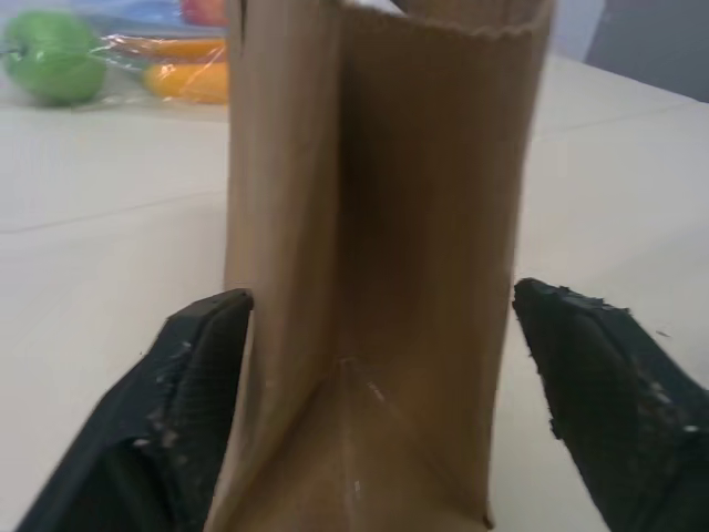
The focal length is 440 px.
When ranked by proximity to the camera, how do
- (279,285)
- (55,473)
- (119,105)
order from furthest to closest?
(119,105) > (279,285) > (55,473)

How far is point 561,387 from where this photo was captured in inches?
3.23

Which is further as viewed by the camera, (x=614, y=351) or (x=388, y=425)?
(x=388, y=425)

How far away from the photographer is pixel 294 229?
0.086 metres

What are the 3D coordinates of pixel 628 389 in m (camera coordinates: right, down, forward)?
(0.039, 0.019, 0.064)

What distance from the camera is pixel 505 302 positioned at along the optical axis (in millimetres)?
95

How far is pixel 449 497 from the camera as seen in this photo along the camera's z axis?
109 millimetres

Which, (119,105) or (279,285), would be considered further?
(119,105)

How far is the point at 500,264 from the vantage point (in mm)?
92

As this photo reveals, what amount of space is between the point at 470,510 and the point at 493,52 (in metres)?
0.103

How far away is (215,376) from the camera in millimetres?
74

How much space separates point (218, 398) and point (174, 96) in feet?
1.234

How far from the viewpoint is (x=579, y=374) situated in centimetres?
7.5

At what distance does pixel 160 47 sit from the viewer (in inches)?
14.61

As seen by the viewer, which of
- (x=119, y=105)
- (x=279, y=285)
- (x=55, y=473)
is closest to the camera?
(x=55, y=473)

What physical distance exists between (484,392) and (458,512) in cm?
3.5

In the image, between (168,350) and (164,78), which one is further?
(164,78)

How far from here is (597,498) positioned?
0.236 ft

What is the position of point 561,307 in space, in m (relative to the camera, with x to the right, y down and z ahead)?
(0.037, 0.009, 0.082)

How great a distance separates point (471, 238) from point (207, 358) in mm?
54

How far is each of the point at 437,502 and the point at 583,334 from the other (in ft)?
0.205

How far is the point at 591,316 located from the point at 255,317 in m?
0.063

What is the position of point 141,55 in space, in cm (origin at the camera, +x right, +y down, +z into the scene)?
(-19.0, -17.5, 37.0)
